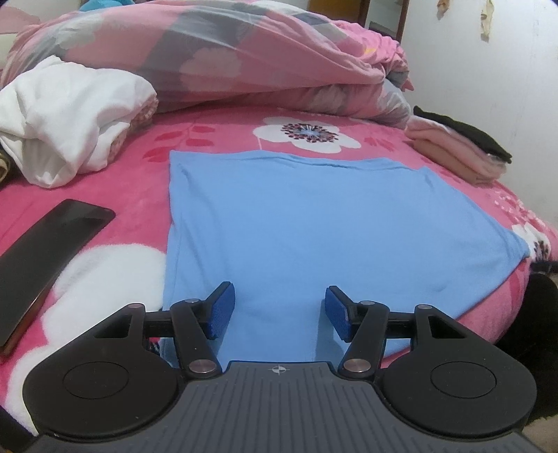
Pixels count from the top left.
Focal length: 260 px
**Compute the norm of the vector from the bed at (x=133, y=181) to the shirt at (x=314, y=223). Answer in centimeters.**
Roughly 19.5 centimeters.

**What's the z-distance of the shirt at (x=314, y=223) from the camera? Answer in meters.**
It's about 0.231 meters away.

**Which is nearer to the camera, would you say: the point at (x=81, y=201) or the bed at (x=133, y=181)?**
the point at (x=81, y=201)

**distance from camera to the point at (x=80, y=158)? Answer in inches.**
Around 8.8 inches.

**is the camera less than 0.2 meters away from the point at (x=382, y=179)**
no

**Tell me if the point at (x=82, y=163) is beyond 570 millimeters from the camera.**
no

